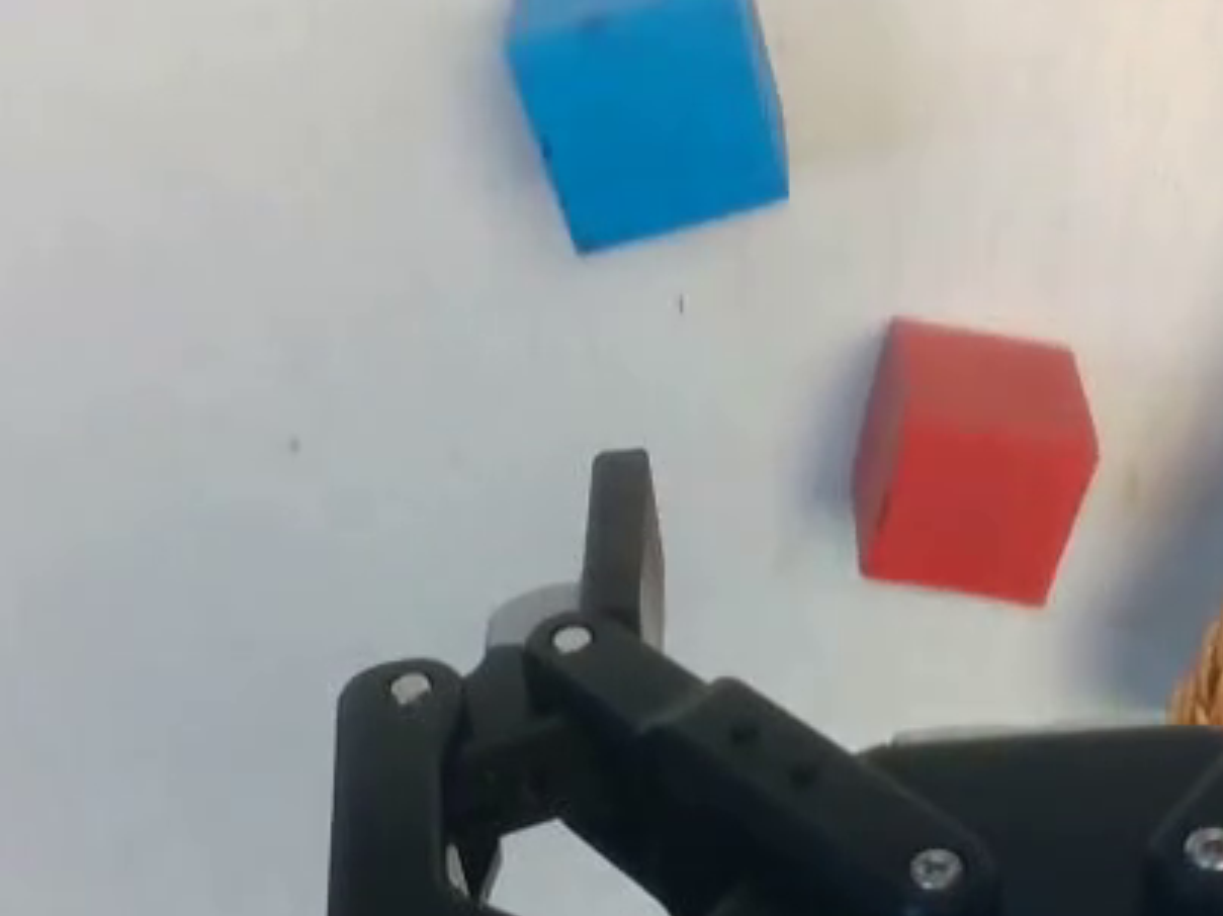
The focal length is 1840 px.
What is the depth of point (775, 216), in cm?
46.1
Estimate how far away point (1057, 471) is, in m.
0.45
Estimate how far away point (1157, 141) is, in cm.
44.9
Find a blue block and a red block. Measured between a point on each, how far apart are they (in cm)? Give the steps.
Blue block: at (638, 62), depth ≈ 38.7 cm
Red block: at (975, 450), depth ≈ 44.4 cm
Gap across the image ≈ 10.7 cm
Depth gap = 44.4 - 38.7 = 5.7 cm
Straight-line distance = √(gap across the image² + depth gap²) = √(10.7² + 5.7²) = 12.1 cm
